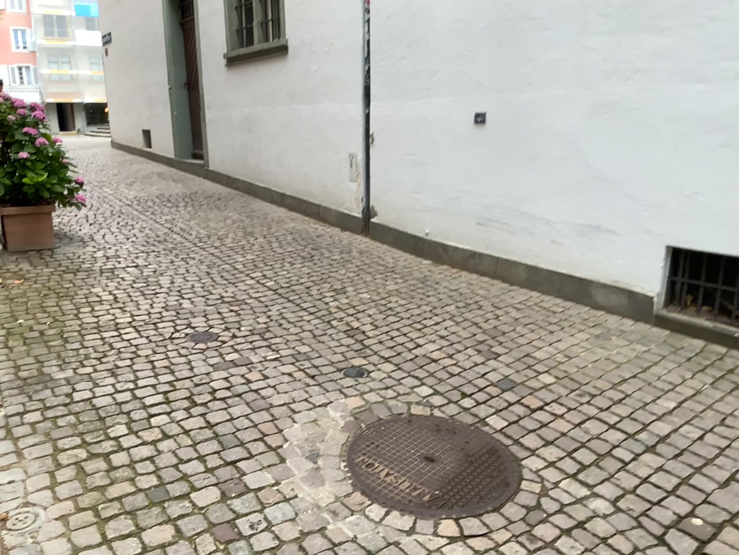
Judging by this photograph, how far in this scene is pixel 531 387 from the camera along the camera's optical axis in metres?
3.18

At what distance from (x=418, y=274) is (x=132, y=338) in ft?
7.33

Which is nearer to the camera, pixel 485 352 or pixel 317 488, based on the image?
pixel 317 488

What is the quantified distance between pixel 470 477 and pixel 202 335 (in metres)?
1.95

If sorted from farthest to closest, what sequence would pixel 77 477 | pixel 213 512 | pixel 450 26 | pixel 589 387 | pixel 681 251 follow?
pixel 450 26 → pixel 681 251 → pixel 589 387 → pixel 77 477 → pixel 213 512

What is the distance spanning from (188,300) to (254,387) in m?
1.46

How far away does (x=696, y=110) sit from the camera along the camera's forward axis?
11.2ft

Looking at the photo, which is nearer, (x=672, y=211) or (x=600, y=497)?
(x=600, y=497)

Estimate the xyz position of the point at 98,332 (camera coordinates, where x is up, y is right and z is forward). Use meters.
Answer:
(-0.33, -1.60, 3.70)

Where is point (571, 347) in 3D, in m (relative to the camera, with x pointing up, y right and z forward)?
(-0.40, 1.21, 3.58)

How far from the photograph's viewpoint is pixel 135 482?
7.60 feet

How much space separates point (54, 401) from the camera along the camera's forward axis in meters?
2.86

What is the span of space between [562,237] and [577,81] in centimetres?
102

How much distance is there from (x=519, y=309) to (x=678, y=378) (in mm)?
1184

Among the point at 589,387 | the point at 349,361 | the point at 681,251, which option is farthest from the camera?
the point at 681,251

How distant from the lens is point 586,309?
4.10 metres

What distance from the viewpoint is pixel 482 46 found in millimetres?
4527

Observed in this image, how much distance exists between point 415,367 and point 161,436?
1415 millimetres

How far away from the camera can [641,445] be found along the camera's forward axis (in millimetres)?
2656

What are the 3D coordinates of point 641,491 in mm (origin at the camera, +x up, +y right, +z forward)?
(-826, 1074, 2377)

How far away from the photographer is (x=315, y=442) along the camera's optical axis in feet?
8.77

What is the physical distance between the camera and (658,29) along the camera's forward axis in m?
3.52

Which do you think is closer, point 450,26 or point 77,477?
point 77,477
